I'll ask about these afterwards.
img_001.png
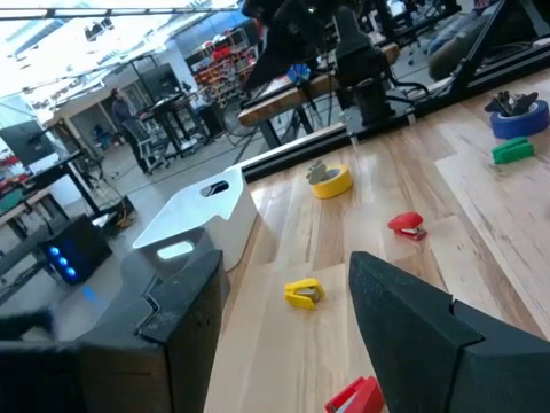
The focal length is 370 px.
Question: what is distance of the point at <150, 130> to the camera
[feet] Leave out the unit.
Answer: 16.6

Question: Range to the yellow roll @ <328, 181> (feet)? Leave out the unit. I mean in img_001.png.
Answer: 1.9

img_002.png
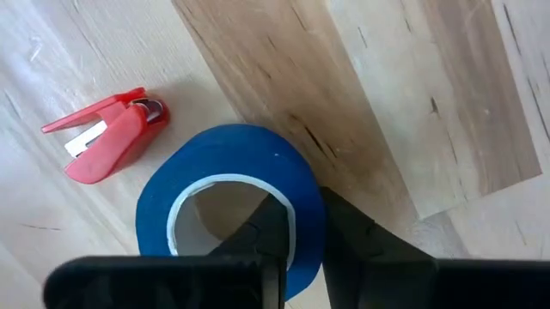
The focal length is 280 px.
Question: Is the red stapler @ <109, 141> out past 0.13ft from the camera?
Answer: yes

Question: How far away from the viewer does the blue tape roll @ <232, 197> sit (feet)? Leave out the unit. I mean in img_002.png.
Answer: 0.4

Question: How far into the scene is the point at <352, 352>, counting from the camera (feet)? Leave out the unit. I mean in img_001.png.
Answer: 1.0

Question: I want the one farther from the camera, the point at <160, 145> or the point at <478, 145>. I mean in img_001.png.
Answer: point at <160, 145>

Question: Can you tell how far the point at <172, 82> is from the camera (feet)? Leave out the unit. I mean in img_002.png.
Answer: 0.3

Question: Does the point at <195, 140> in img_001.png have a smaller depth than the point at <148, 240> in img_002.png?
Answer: no

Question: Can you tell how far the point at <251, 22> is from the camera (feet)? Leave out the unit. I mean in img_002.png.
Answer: 0.3

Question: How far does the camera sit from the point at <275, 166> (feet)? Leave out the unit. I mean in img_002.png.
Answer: 0.3

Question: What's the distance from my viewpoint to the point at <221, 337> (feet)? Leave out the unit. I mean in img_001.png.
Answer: 1.3

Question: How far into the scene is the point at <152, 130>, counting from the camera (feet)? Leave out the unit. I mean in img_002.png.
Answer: 0.3

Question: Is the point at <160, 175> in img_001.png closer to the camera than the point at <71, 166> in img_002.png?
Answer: no

